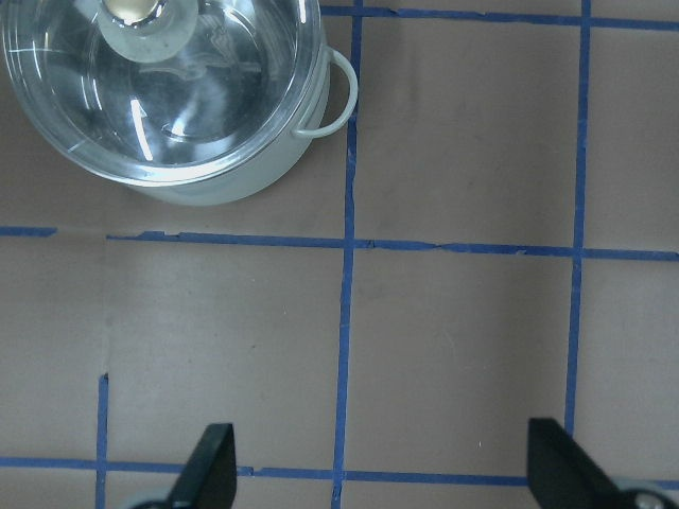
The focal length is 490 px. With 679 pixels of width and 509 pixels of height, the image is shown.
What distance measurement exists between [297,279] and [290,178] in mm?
104

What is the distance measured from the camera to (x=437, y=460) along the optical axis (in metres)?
0.508

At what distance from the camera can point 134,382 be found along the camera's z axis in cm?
50.7

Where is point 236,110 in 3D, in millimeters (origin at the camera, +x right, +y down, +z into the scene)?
(-98, -134, 460)

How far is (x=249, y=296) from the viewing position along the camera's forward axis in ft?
1.663

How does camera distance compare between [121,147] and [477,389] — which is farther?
[477,389]

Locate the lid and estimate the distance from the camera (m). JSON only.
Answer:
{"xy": [160, 85], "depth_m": 0.447}

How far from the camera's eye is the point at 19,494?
0.507 m

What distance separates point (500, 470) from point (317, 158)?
0.373 m

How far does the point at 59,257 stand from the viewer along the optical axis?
1.659 ft

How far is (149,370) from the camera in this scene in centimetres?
50.7

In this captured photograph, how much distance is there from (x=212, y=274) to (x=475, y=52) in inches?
13.91

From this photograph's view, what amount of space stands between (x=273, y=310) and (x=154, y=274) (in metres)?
0.127

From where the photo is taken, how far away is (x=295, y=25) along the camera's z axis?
0.392 m

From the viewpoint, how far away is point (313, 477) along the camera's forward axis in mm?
507

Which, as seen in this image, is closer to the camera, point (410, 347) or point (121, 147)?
point (121, 147)

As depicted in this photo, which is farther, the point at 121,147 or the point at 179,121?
the point at 179,121

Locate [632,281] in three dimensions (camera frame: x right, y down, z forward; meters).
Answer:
(0.301, 0.028, 0.509)
